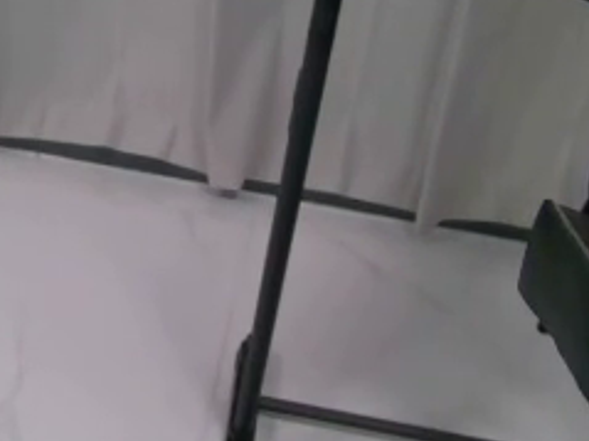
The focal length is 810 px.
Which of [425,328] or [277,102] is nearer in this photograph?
[425,328]

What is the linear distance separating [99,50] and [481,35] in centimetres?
70.7

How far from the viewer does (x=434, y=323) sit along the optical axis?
139.2 centimetres

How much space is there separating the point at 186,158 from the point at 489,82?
1.932 feet

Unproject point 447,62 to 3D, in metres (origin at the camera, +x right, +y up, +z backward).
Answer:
(0.270, 0.283, -1.528)

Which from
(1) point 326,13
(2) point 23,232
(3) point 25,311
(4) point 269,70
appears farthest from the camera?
(4) point 269,70

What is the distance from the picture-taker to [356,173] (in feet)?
5.447

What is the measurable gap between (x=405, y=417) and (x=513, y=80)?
0.711m

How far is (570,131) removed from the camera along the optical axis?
1622 millimetres

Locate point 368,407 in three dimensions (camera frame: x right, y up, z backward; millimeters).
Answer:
(104, -270, -1176)

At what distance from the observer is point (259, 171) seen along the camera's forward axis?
1638mm

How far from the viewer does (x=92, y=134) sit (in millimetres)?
1622

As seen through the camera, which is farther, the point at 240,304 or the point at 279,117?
the point at 279,117

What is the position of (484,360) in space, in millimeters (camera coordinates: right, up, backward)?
(295, -224, -1326)

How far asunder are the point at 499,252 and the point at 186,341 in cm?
70.0

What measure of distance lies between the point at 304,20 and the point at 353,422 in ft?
2.480

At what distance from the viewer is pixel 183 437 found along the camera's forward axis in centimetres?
104.7

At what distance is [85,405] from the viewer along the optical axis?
1.056m

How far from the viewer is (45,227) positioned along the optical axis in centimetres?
139.8

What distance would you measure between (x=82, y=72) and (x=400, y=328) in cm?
78.5

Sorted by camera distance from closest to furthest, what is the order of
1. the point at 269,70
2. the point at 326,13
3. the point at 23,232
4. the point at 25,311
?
the point at 326,13, the point at 25,311, the point at 23,232, the point at 269,70

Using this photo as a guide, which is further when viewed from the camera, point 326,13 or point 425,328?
point 425,328

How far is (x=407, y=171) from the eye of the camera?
1.651 metres
